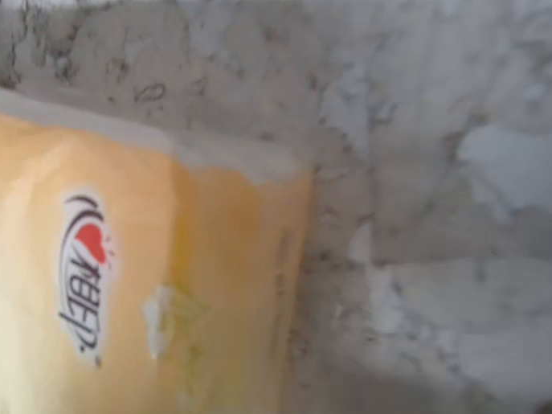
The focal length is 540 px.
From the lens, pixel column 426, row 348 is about 11 cm away.
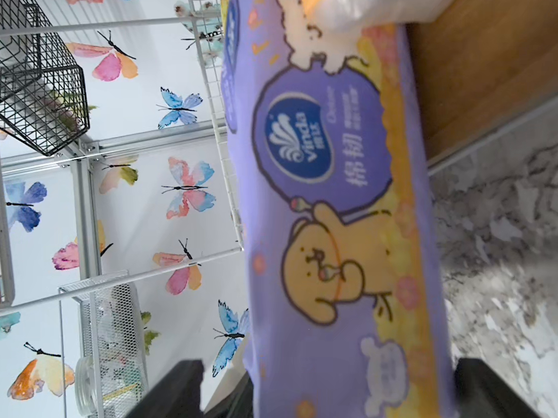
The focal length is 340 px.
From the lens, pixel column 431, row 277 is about 9 cm away.
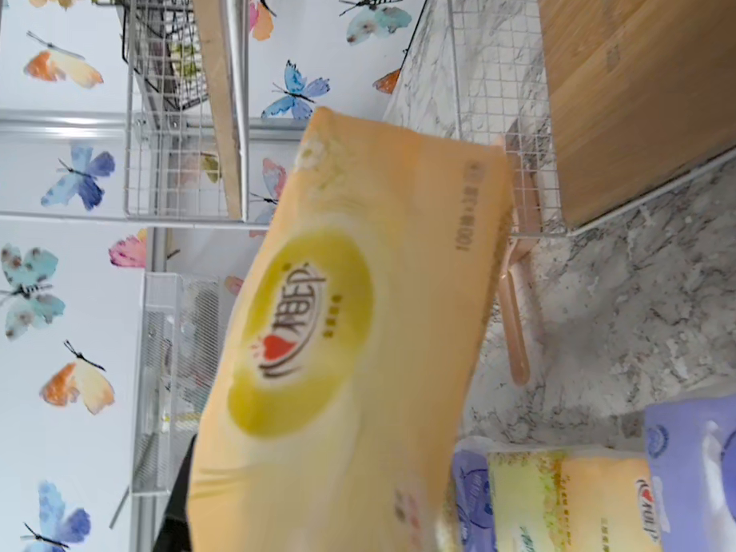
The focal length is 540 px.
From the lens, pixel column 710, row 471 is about 22 cm away.
